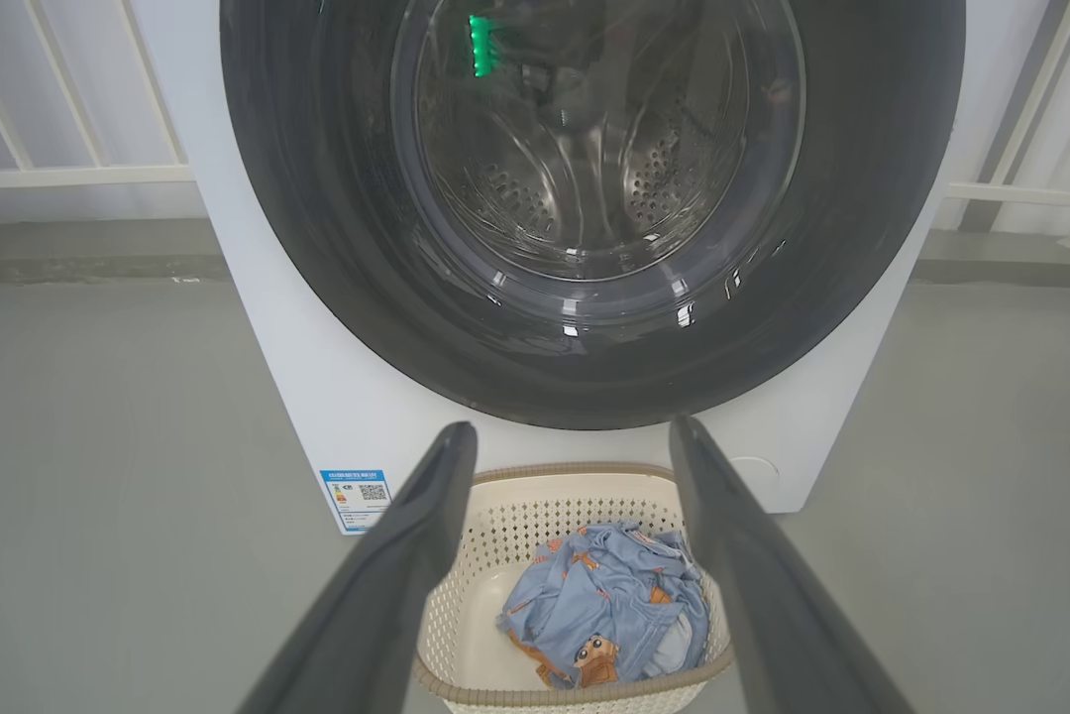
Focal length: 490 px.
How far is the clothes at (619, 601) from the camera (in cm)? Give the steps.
Actual size: about 19.9 cm
Endpoints: (496, 616), (704, 592)
Size in pixels = sqrt((704 - 496)^2 + (616 - 592)^2) = 209 px
Distance from the camera = focal length * actual size / size in pixels = 490 * 19.9 / 209 = 46.7 cm
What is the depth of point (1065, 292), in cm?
125.5
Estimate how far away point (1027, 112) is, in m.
1.17
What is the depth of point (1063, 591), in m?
0.55
